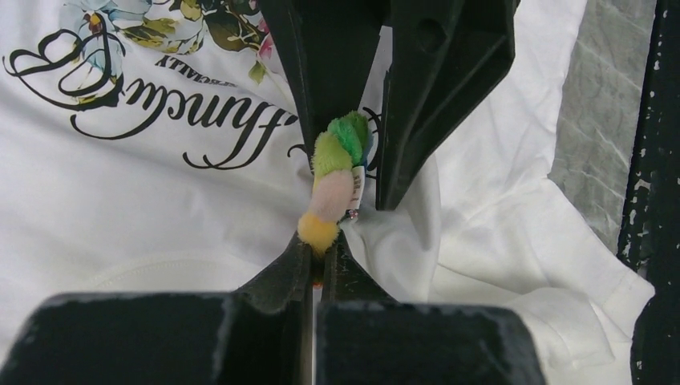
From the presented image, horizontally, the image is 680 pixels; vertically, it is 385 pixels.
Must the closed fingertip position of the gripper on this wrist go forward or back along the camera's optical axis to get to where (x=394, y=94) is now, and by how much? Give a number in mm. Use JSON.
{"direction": "back", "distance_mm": 40}

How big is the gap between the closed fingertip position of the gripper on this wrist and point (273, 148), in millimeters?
55

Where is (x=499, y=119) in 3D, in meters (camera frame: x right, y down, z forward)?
(0.097, -0.045, 0.207)

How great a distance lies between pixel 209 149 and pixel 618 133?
0.827ft

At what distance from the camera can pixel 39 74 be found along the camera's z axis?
18.8cm

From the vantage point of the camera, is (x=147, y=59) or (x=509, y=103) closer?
(x=147, y=59)

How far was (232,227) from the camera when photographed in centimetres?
18.7

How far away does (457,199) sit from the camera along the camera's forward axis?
7.82 inches

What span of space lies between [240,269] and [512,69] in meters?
0.202

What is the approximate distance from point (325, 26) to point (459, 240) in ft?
0.442

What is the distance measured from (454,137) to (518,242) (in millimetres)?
71

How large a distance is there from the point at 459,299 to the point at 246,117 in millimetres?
150

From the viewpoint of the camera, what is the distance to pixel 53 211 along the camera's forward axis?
182 mm

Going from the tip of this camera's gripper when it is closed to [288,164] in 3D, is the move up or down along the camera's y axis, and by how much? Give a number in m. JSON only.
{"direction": "up", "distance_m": 0.033}

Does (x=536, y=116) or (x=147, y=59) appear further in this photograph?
(x=536, y=116)

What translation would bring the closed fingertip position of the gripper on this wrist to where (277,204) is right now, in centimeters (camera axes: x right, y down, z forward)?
(-2.7, -1.2, 4.0)

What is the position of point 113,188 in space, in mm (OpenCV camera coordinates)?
(-122, -3, 185)

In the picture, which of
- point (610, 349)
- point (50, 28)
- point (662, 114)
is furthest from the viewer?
point (662, 114)

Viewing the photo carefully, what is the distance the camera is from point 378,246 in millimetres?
180

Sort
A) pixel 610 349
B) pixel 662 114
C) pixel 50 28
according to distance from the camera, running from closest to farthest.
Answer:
pixel 610 349 < pixel 50 28 < pixel 662 114

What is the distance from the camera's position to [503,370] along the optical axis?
0.030 m

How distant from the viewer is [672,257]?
213 millimetres

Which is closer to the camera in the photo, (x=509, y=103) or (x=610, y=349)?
(x=610, y=349)

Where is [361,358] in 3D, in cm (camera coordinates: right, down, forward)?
(0.2, 1.5, 3.1)

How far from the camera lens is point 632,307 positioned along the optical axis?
0.657 ft

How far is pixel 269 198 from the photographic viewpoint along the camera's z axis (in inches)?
7.45

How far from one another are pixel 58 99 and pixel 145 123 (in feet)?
0.160
